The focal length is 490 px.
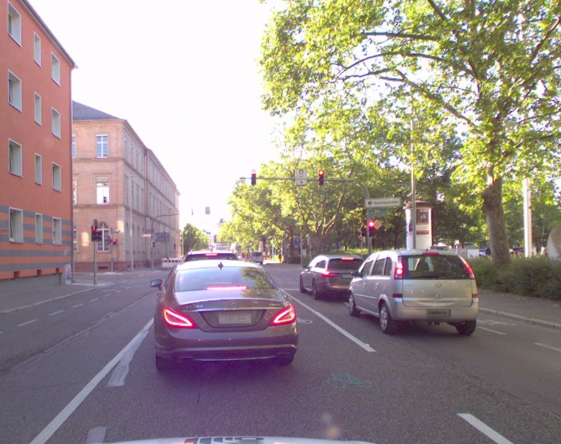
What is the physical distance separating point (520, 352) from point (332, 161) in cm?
3910

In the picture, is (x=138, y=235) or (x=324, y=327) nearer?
(x=324, y=327)

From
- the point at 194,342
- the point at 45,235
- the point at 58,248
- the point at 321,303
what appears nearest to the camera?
the point at 194,342

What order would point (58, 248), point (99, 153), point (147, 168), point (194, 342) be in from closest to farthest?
point (194, 342) < point (58, 248) < point (99, 153) < point (147, 168)

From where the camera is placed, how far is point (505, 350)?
26.6 feet

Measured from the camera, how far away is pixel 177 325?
5616mm

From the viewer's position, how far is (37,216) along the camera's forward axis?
21813 millimetres

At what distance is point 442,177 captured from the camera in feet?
162

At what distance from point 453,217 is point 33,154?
1677 inches

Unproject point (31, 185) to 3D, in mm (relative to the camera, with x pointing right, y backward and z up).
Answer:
(-11172, -20713, 1623)

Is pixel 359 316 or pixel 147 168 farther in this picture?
pixel 147 168

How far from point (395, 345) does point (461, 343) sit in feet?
4.26

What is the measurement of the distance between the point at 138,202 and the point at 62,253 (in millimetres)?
27808

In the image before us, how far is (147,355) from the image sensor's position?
723 cm

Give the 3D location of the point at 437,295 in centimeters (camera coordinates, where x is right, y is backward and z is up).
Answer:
(275, -932, -133)

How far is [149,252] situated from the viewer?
55288 millimetres

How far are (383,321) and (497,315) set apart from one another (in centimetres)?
466

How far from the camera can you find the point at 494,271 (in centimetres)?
1756

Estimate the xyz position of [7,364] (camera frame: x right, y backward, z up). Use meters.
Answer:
(-4.07, -6.71, -2.07)

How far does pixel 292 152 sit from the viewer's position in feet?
170

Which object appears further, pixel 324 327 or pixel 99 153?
pixel 99 153

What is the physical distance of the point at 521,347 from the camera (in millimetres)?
8301

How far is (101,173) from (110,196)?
2.23 metres
